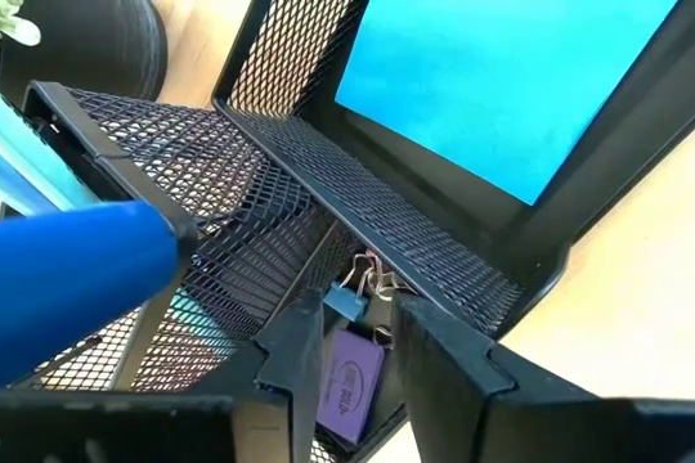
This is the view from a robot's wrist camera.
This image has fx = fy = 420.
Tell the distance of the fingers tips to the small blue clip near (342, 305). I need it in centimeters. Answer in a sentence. The separation between the fingertips and the small blue clip near (342, 305) measures 5.0 cm.
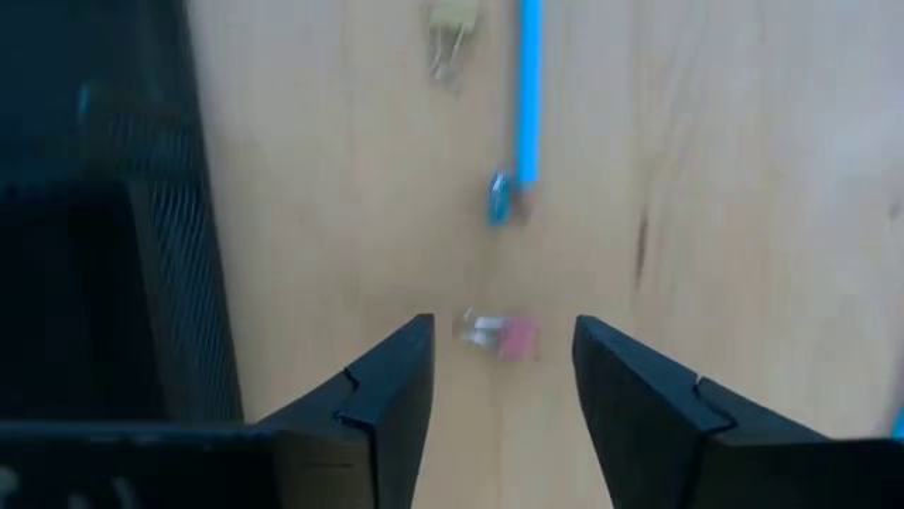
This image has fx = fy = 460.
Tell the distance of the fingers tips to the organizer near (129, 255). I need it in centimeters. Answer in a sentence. The separation between the fingertips and the organizer near (129, 255) measures 10.2 cm.
